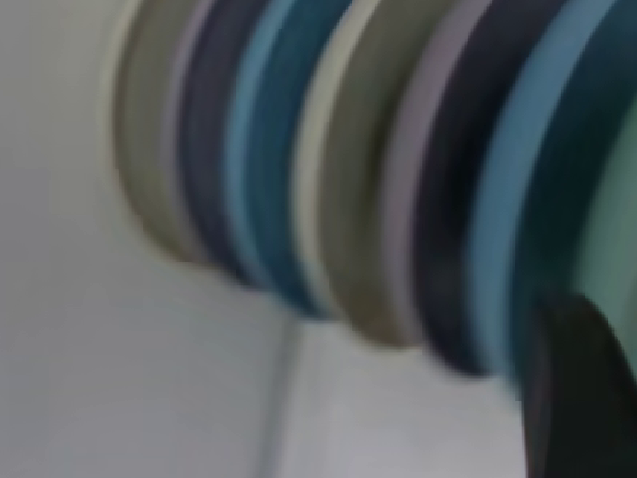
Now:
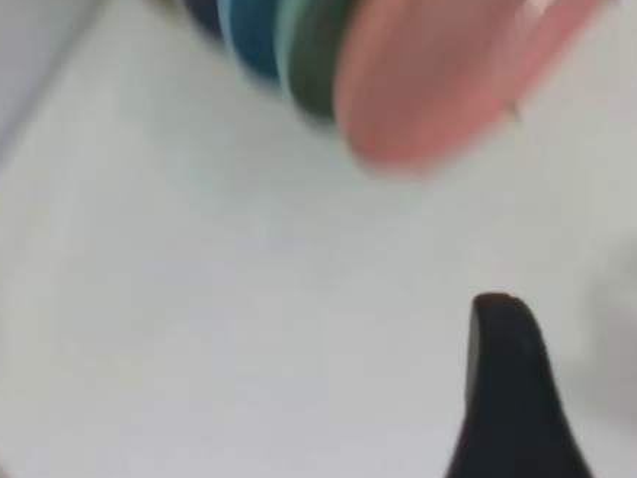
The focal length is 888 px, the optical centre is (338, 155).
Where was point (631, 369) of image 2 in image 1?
out of view
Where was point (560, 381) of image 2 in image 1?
out of view
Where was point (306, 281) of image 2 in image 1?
out of view
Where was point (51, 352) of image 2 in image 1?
out of view
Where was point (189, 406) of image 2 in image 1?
out of view
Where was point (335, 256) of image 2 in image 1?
out of view
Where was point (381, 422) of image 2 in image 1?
out of view
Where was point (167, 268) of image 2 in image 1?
out of view
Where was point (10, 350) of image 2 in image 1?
out of view
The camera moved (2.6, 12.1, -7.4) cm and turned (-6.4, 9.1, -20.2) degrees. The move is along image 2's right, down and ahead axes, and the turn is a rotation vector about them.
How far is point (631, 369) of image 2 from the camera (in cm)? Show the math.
In image 1: out of view, so can't triangulate
Depth ≈ 47.9 cm
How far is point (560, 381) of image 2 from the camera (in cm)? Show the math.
In image 1: out of view, so can't triangulate
Depth ≈ 49.2 cm
